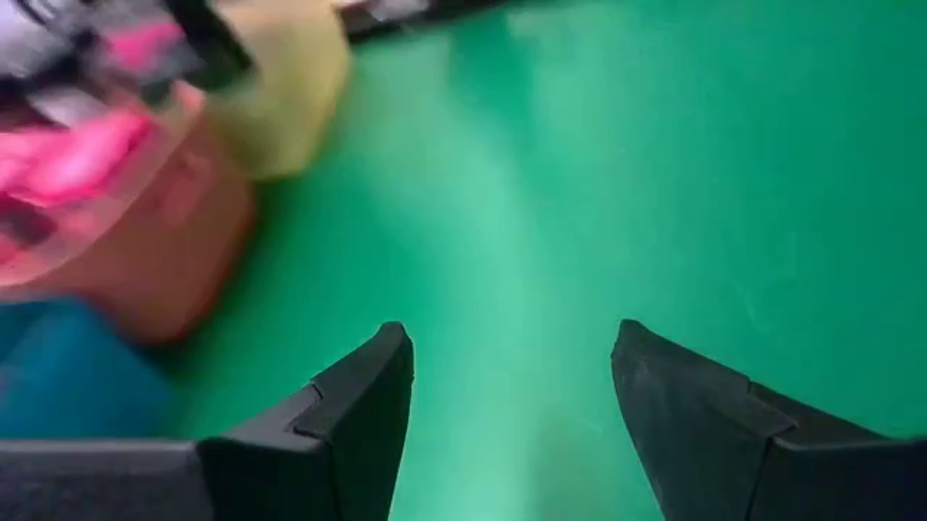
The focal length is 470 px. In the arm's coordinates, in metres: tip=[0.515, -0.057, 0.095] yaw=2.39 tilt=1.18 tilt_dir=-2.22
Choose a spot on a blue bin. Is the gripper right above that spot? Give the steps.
Blue bin: pixel (81, 391)
Going straight down, the gripper lands at: (555, 478)
Offset right in the image ≈ -0.177 m
Offset up in the image ≈ 0.033 m
Image right, in the arm's axes = (cos(yaw), sin(yaw)) = (cos(2.39), sin(2.39)) = (-0.731, 0.683)
Image up, in the arm's axes = (-sin(yaw), cos(yaw)) = (-0.683, -0.731)
Move = offset right · image right + offset up · image up = -0.177 · (-0.731, 0.683) + 0.033 · (-0.683, -0.731) = (0.107, -0.145) m
Target = tip + move = (0.515, -0.057) + (0.107, -0.145) = (0.622, -0.202) m
Distance to move = √(0.107² + (-0.145)²) = 0.180 m
Lined up (within 0.02 m)? 0.180 ≥ 0.02, so no
